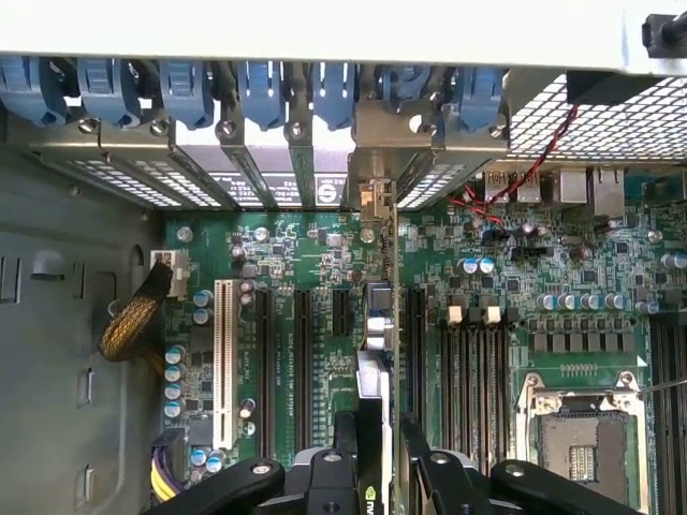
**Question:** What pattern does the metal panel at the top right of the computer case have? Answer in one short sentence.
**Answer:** It has a mesh pattern of many small holes.

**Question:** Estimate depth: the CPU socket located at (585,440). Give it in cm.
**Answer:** 23.5

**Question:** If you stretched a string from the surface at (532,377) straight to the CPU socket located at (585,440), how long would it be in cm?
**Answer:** 4.6

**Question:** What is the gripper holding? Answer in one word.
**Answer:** Card

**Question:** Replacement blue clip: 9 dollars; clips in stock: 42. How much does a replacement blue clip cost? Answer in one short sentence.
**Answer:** A replacement blue clip costs 9 dollars.

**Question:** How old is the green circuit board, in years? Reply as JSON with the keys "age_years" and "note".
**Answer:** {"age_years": null, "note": "The photo can't show how old the board is."}

